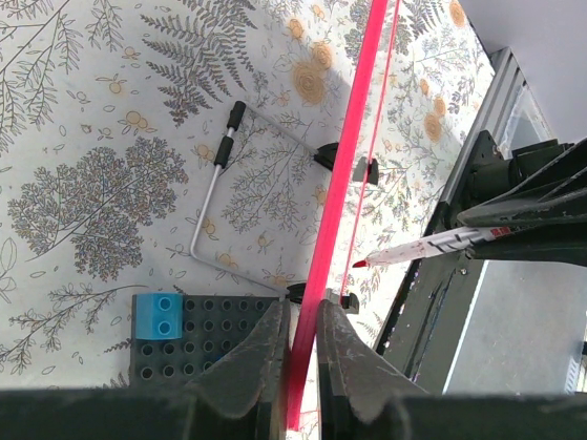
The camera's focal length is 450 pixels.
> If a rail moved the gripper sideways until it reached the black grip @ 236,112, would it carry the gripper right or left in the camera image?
left
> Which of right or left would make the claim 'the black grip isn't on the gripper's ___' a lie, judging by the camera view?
left
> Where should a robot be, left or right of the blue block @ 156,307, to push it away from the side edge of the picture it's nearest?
left
